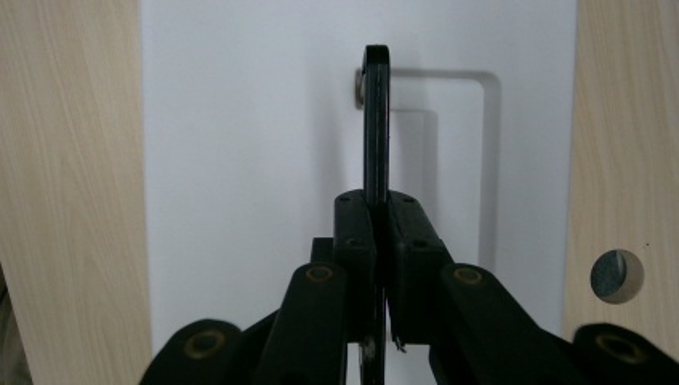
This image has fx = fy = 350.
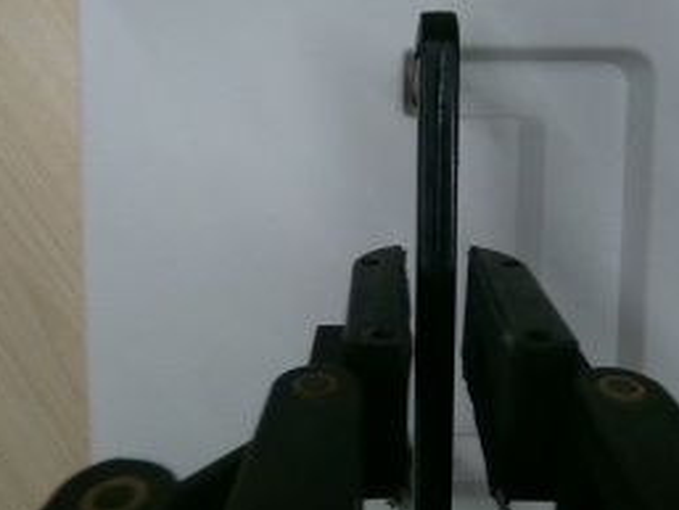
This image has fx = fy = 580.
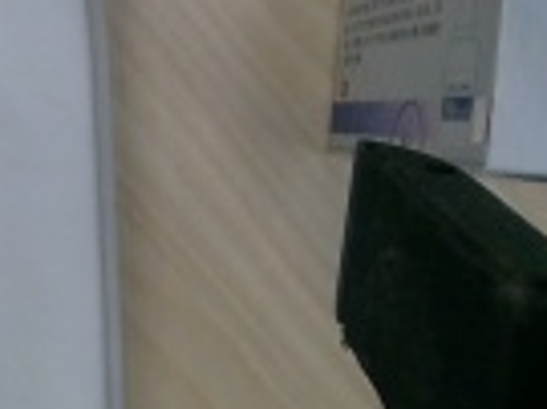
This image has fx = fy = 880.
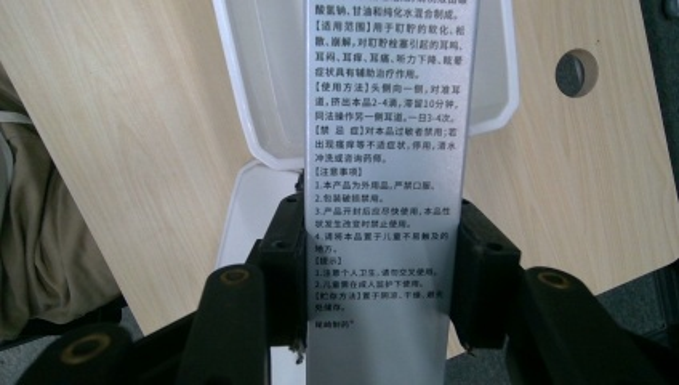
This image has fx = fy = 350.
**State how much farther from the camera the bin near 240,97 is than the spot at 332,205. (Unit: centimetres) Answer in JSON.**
{"result_cm": 11.6}

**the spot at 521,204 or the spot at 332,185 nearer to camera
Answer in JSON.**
{"result": "spot at 332,185"}

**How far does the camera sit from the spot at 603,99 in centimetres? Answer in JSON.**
{"result_cm": 36.9}

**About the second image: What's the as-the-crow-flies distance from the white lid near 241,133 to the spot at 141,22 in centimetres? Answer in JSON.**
{"result_cm": 3.6}

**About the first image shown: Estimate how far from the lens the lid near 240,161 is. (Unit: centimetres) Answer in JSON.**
{"result_cm": 15.7}

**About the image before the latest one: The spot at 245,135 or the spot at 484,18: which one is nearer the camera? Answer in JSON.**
{"result": "spot at 484,18"}

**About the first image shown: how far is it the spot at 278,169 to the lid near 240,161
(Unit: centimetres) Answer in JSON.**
{"result_cm": 1.7}

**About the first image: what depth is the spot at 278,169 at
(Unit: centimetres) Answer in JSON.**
{"result_cm": 15.7}

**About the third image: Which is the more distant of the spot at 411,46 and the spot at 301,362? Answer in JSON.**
{"result": "spot at 301,362"}

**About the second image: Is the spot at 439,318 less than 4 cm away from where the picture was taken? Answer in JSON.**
{"result": false}

